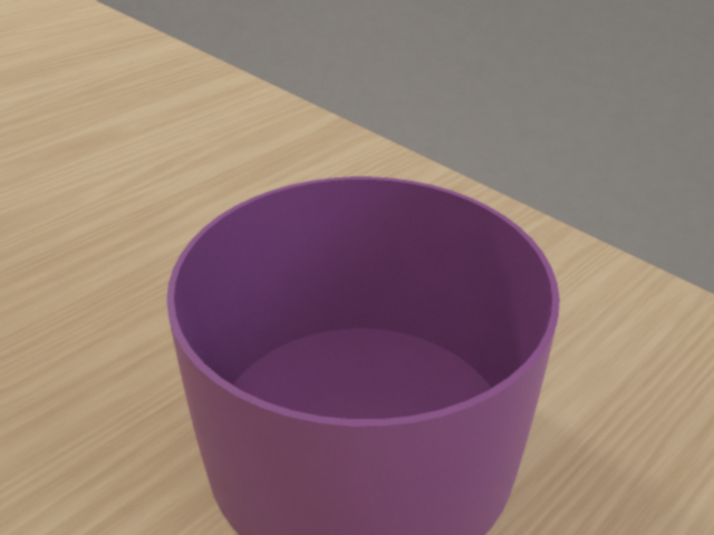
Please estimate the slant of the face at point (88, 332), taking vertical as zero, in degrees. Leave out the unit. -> 90
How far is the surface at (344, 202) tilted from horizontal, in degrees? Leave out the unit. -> 90
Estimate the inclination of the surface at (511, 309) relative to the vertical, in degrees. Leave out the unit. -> 1
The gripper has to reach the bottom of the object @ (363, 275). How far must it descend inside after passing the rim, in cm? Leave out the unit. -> 7.3
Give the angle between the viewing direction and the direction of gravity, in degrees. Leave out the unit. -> 52
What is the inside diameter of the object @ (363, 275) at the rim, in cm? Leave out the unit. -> 11.4
